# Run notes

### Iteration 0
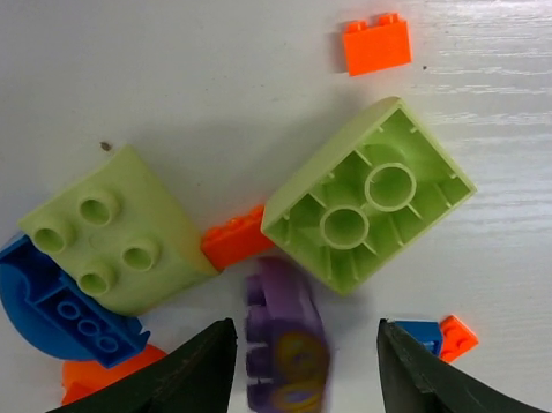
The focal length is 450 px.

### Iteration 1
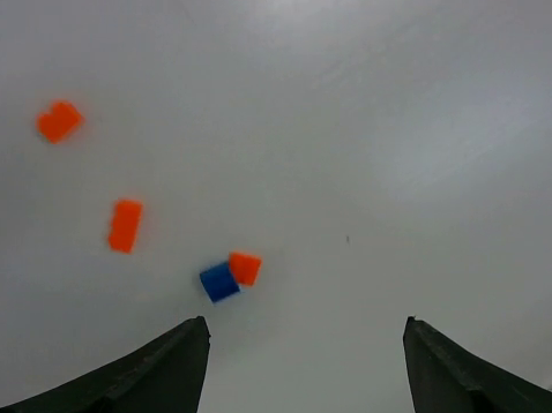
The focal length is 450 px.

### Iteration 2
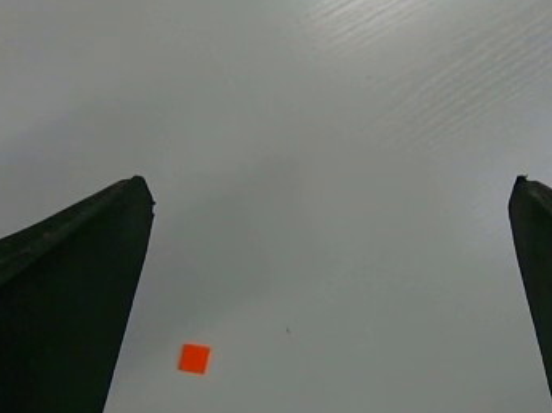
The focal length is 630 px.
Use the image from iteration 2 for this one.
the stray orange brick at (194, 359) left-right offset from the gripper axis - left: 0.091 m
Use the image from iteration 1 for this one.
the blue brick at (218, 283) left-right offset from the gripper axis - left: 0.048 m
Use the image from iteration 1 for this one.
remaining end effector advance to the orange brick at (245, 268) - 0.076 m
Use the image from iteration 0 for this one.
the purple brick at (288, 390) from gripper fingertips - 0.026 m
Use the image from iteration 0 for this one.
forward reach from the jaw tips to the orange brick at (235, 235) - 0.015 m
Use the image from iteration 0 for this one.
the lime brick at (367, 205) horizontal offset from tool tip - right: 0.018 m
